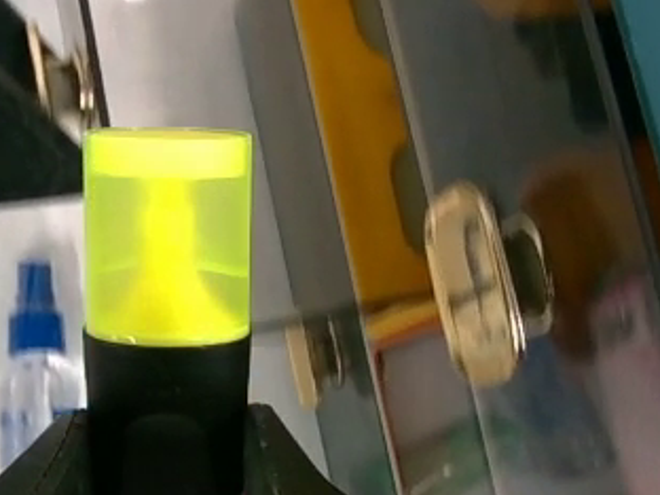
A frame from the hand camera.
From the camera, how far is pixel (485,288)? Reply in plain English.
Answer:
16.8cm from the camera.
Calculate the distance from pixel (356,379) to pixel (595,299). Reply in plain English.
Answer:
It comes to 14.4cm.
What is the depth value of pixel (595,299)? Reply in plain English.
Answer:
Pixel (595,299) sits about 16.6cm away.
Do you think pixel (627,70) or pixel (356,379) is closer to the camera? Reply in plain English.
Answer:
I'd say pixel (627,70).
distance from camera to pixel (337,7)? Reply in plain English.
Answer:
30.8cm, roughly.
